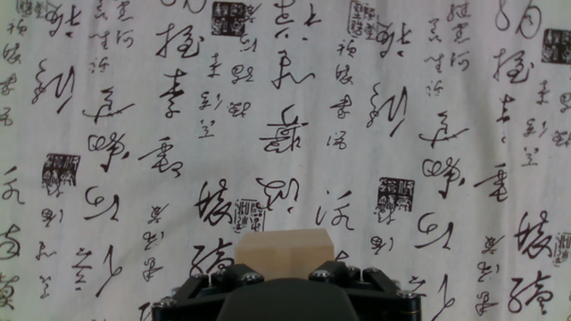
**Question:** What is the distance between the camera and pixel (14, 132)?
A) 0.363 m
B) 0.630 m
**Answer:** A) 0.363 m

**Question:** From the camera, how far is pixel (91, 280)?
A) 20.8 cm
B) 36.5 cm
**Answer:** B) 36.5 cm

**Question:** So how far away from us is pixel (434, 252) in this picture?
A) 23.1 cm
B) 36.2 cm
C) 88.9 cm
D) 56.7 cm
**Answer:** B) 36.2 cm

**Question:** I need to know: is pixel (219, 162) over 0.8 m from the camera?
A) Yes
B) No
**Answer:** B) No

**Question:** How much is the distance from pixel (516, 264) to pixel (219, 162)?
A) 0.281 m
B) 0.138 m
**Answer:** A) 0.281 m

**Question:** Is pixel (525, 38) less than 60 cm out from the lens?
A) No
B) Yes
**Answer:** B) Yes

